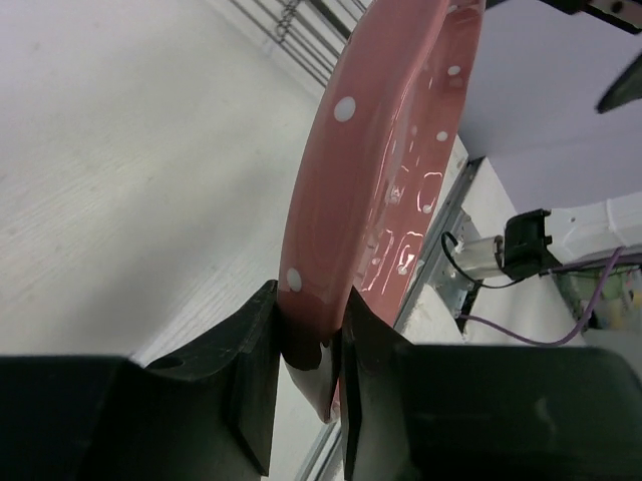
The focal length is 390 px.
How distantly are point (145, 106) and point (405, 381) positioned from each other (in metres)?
0.391

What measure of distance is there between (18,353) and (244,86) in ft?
1.088

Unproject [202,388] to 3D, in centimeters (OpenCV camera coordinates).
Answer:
(-1.7, 2.0, 5.4)

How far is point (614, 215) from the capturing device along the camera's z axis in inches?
19.50

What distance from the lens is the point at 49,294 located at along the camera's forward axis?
0.282 m

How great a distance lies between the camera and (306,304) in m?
0.111

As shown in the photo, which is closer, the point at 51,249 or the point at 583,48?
the point at 51,249

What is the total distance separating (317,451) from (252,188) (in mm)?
290

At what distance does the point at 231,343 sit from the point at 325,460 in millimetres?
395

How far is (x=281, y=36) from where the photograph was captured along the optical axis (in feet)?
1.636

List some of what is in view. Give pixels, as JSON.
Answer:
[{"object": "pink plate", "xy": [390, 170]}]

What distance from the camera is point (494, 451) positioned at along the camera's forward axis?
0.029 meters

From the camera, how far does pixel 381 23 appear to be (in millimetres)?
96

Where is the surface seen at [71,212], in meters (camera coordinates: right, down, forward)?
(-0.196, -0.026, 0.301)

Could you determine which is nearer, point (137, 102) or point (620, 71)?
point (137, 102)

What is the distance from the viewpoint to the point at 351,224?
0.098 metres

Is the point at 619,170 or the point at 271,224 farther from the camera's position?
the point at 619,170

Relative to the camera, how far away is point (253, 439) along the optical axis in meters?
0.088
